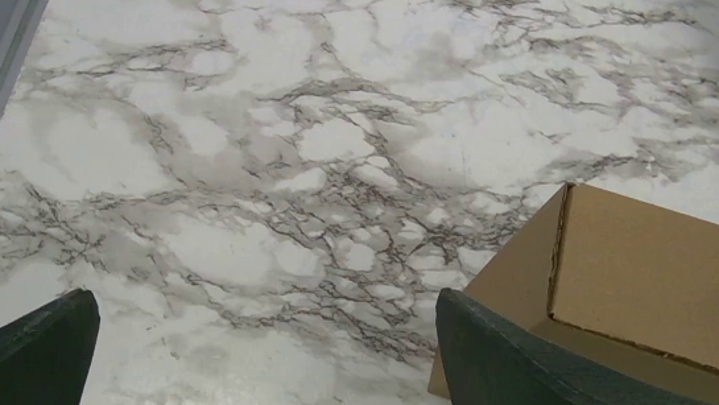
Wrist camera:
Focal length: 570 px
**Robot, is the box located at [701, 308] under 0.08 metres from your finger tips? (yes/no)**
no

